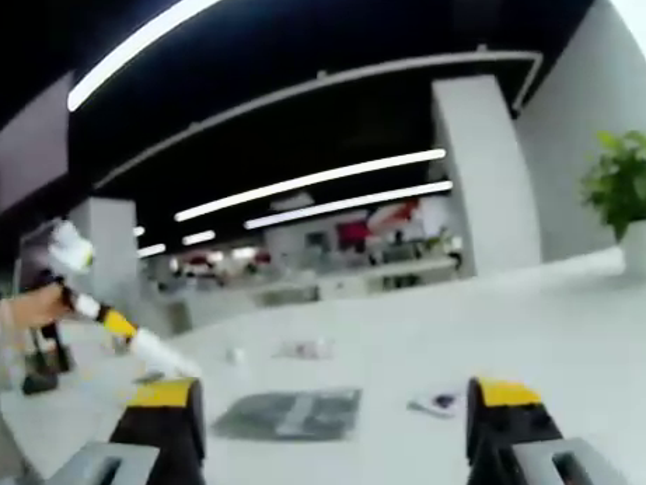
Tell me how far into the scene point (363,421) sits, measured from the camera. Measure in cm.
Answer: It's about 25.3 cm away.
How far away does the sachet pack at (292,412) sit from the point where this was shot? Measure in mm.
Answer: Somewhere near 291 mm.
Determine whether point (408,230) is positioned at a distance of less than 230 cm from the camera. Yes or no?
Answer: no
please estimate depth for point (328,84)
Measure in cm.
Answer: It's 266.3 cm away.
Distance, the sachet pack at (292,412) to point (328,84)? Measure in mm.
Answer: About 2950 mm.
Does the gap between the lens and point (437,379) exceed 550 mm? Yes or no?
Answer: no
